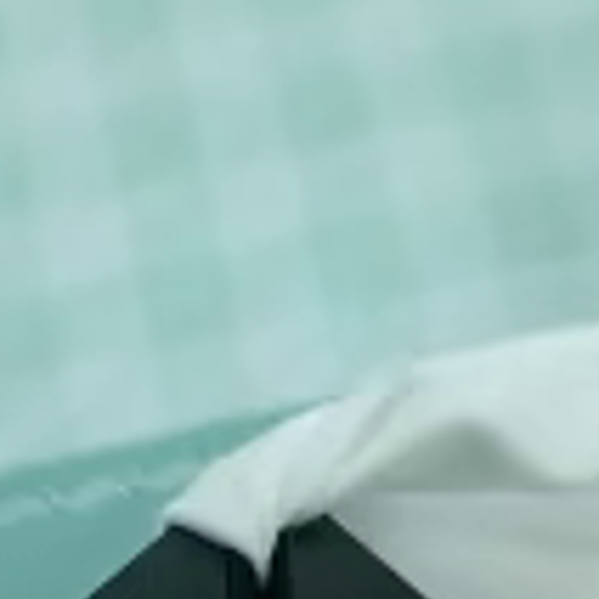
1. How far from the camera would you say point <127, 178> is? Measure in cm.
61.4 cm.
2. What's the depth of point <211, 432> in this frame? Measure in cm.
57.3 cm.
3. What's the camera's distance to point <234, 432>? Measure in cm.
57.4 cm.
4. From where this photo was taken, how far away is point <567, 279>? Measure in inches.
23.0 in.
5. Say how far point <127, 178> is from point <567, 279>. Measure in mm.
200 mm.
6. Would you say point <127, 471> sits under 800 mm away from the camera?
Yes.
